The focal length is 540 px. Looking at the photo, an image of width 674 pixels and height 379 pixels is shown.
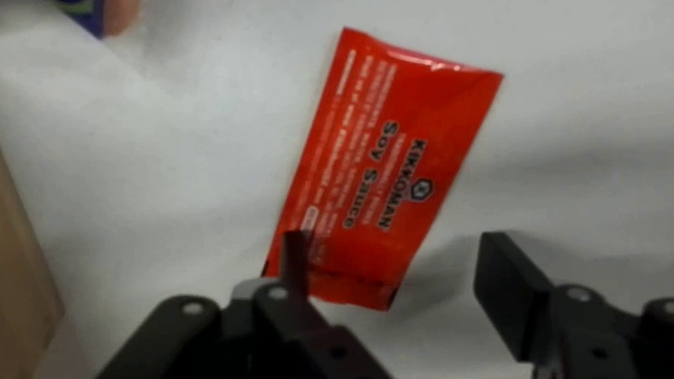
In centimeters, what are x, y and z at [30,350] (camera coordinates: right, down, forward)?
(-8.9, 4.7, 14.8)

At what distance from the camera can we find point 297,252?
14.8 centimetres

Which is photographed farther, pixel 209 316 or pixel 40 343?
pixel 40 343

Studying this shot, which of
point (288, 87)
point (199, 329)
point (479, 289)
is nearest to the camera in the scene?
point (199, 329)

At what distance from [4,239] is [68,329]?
0.050m

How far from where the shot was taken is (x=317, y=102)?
0.148 m

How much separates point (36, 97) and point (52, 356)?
0.317ft

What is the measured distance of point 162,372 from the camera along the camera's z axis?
0.304ft

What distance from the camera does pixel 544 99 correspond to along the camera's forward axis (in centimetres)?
15.4

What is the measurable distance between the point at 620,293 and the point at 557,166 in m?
0.059

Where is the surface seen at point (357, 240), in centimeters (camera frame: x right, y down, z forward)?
(0.6, 1.6, 16.8)

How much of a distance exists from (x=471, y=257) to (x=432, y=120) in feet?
0.170

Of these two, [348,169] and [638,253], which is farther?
[638,253]

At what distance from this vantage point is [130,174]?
0.152 metres

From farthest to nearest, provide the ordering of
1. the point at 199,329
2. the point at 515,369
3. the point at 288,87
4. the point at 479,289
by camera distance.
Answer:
1. the point at 515,369
2. the point at 479,289
3. the point at 288,87
4. the point at 199,329

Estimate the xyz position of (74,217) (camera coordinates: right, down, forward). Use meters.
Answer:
(-0.079, 0.008, 0.157)

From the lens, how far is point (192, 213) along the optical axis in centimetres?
16.0

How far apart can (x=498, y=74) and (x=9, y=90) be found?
129 mm

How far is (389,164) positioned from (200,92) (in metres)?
0.056

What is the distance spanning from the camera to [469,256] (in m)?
0.177

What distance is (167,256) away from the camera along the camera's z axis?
0.546 feet

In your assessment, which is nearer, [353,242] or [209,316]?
[209,316]

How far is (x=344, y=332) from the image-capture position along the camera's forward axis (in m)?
0.101
